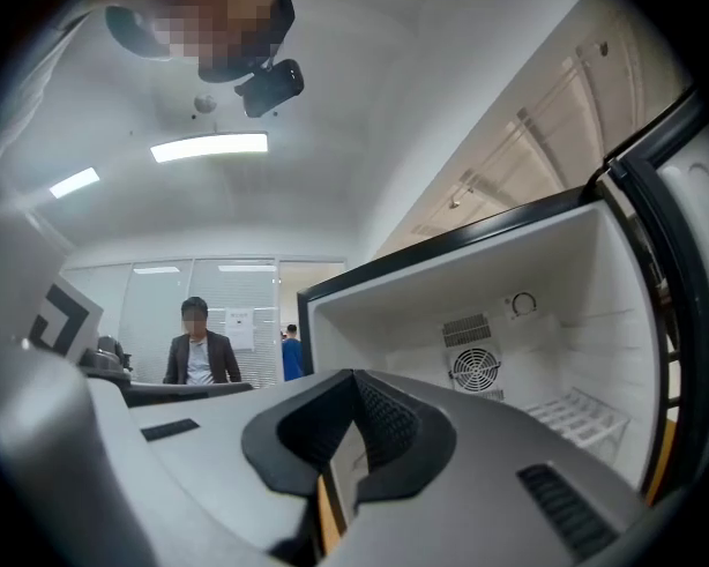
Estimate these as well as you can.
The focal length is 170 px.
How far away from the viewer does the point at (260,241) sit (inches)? 82.0 in
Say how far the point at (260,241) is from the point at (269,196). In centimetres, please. 82.3 cm
